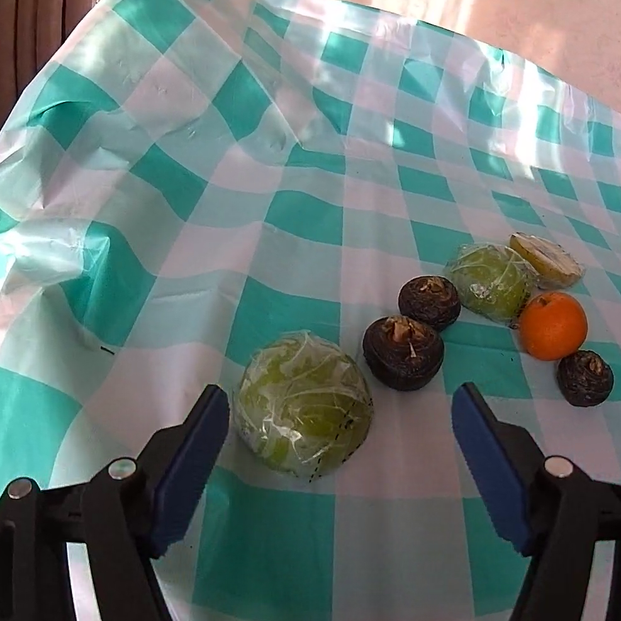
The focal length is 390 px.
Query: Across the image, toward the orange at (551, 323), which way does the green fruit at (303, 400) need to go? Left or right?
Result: right
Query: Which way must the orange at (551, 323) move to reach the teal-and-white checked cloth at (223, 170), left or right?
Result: left
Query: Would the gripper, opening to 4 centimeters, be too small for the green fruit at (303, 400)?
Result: yes
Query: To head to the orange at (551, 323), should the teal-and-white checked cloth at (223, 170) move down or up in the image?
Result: down
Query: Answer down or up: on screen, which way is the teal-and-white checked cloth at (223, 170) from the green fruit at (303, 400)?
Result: up
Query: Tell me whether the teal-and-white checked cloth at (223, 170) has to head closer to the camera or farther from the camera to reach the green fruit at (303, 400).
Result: closer
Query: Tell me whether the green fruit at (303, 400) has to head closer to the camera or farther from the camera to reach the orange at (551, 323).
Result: farther
